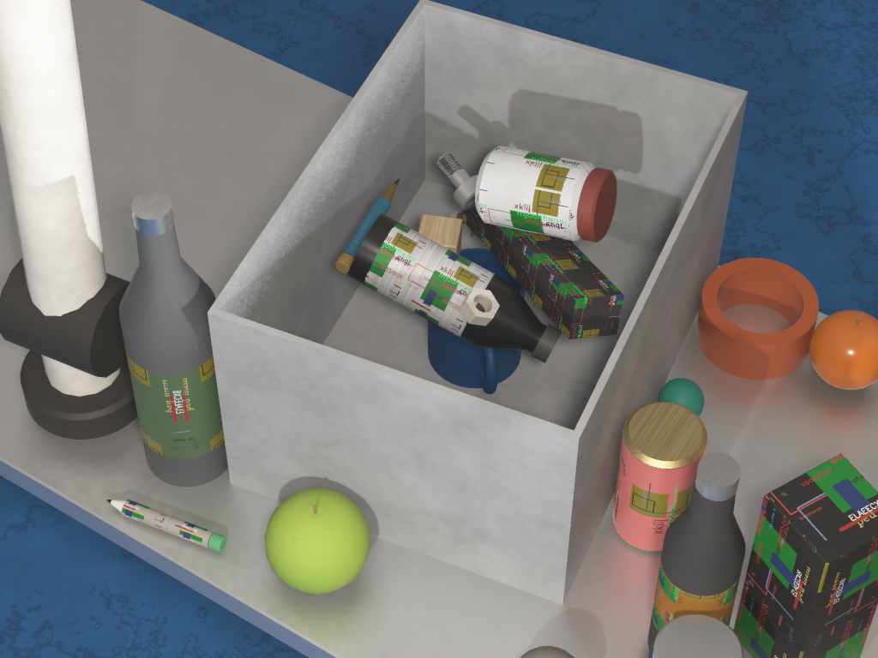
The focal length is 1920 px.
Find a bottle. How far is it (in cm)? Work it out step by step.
Location: (445, 289)
Edge pixels: (362, 243), (553, 346)
Span in pixels = √((553 - 362)² + (346 - 243)²) = 217 px
Physical span ≈ 17.7 cm
Distance from the camera = focal length × physical span / span in pixels = 1920 × 17.7 / 217 = 156.6 cm
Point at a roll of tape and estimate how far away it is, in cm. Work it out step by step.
Location: (765, 291)
Edge pixels: (747, 378), (767, 259)
Span in pixels = √((767 - 747)² + (378 - 259)²) = 121 px
Physical span ≈ 11.3 cm
Distance from the camera = focal length × physical span / span in pixels = 1920 × 11.3 / 121 = 179.3 cm
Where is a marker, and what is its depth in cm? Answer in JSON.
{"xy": [171, 524], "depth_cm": 157.3}
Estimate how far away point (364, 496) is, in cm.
154.5
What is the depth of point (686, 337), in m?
1.72
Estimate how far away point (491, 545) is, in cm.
151.9
